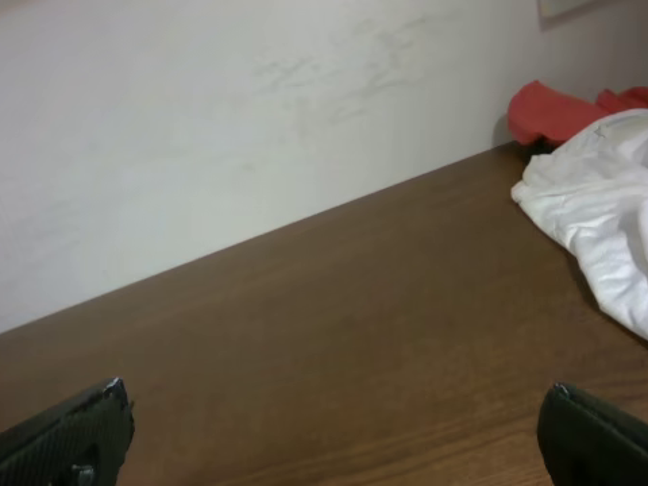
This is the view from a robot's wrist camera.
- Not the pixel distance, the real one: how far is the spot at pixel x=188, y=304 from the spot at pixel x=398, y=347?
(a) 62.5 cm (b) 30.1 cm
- b
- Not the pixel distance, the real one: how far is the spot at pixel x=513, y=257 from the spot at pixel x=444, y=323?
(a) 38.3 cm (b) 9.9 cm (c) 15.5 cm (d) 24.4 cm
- b
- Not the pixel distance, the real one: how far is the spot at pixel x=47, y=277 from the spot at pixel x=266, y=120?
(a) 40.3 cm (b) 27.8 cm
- a
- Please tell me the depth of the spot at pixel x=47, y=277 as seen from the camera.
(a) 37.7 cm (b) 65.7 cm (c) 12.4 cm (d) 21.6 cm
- b
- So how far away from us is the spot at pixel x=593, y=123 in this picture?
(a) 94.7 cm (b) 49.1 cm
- b
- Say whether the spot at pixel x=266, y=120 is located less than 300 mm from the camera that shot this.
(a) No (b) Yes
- a
